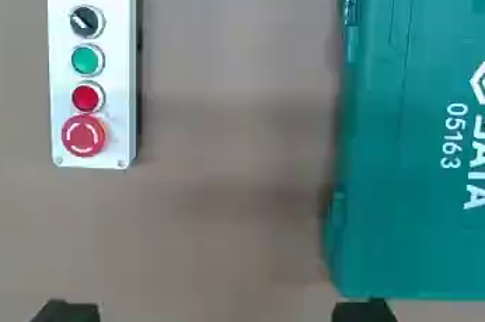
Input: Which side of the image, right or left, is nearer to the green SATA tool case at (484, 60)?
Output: right
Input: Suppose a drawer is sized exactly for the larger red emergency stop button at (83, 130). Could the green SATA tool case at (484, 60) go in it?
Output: no
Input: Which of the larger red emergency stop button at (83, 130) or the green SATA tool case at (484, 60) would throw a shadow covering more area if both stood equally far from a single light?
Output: the green SATA tool case
